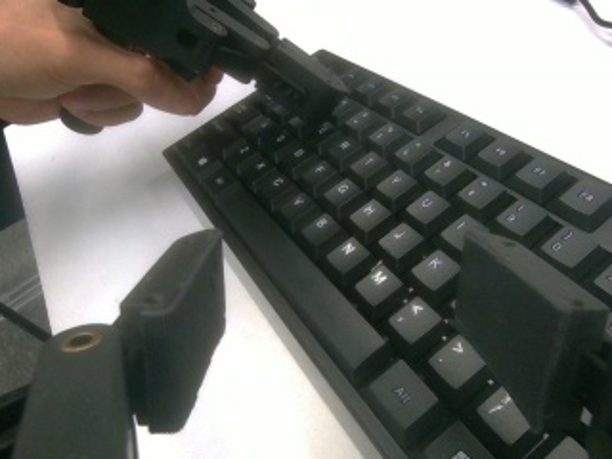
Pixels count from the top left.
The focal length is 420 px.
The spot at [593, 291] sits 5.2 in from the camera.
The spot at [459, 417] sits 4.8 in from the camera.
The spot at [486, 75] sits 9.8 in from the camera.
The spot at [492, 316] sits 3.3 in from the camera.
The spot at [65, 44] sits 7.4 in from the camera.
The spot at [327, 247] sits 6.8 in from the camera.
